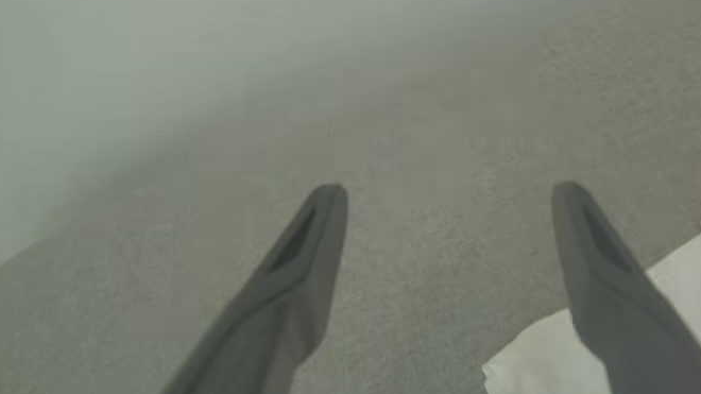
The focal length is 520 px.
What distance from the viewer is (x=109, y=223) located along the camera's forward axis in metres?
0.368

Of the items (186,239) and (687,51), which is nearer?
(687,51)

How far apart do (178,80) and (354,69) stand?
157mm

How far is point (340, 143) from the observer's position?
0.335 metres

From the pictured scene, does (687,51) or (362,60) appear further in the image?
(362,60)

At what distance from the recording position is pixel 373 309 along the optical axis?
0.879ft

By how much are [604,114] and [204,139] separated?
382 mm

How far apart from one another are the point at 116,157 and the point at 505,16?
1.295 ft

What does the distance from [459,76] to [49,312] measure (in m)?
0.285

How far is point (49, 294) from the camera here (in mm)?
358

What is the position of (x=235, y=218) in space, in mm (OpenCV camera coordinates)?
(-67, 12, 332)

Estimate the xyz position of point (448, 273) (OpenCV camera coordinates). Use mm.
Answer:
(49, 39, 261)

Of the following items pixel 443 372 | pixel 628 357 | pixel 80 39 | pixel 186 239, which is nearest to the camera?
pixel 628 357

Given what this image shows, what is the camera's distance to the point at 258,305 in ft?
0.264

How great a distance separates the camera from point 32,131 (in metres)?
0.518

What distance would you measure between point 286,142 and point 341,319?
13.0 centimetres

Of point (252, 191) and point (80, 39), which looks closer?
point (252, 191)

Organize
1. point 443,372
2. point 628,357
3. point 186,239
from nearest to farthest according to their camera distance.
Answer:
point 628,357, point 443,372, point 186,239

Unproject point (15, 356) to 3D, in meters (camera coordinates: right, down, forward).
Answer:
(-0.190, 0.091, 0.345)

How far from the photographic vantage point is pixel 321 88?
0.532 meters

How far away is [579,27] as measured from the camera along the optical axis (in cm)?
31.7

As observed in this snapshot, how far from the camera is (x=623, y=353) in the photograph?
6.7 cm

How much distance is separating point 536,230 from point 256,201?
0.555 feet
